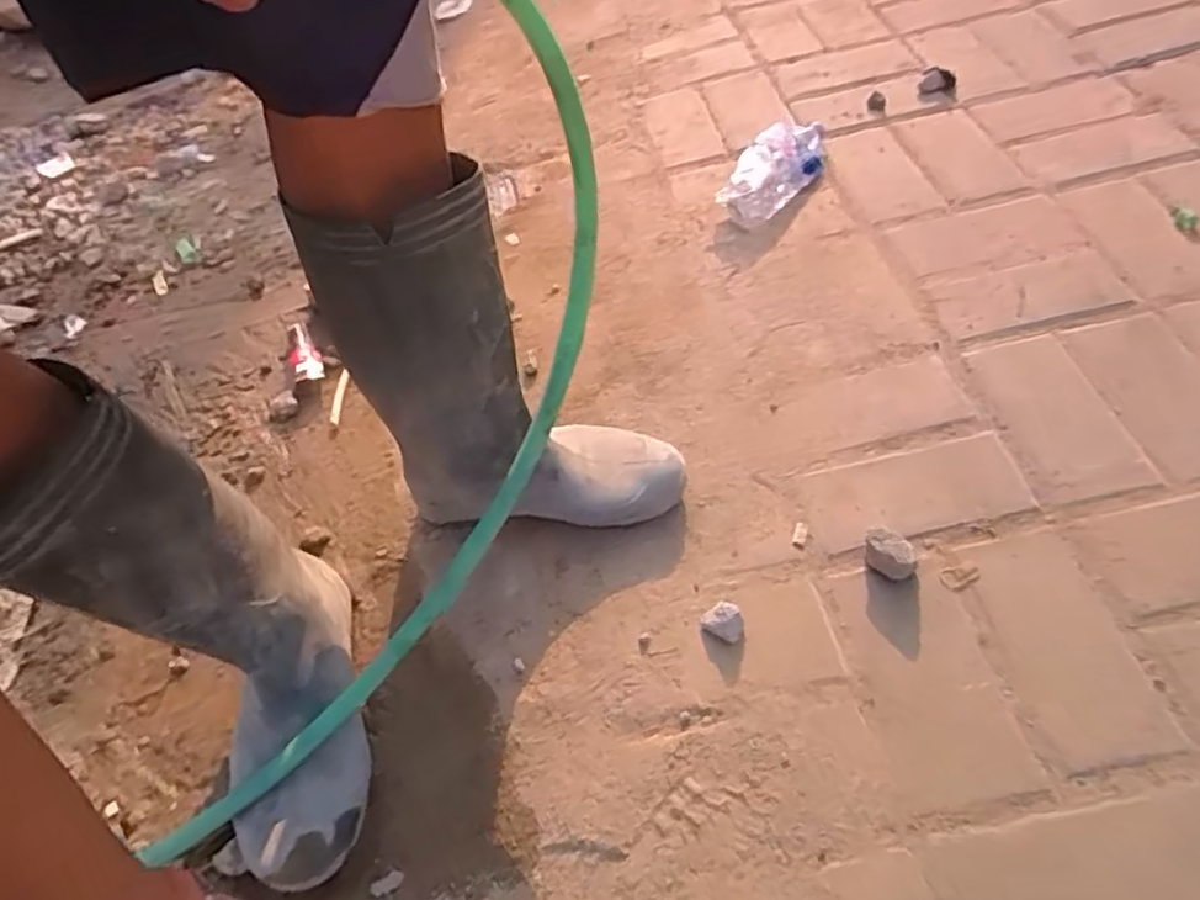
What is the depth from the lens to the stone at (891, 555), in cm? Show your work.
Edge pixels: (891, 530), (891, 581)
Actual size across the view ≈ 4.3 cm
Size in pixels = 581 - 530 = 51 px
Focal length ≈ 760 px
Distance from the camera = focal length * actual size / size in pixels = 760 * 4.3 / 51 = 64.1 cm
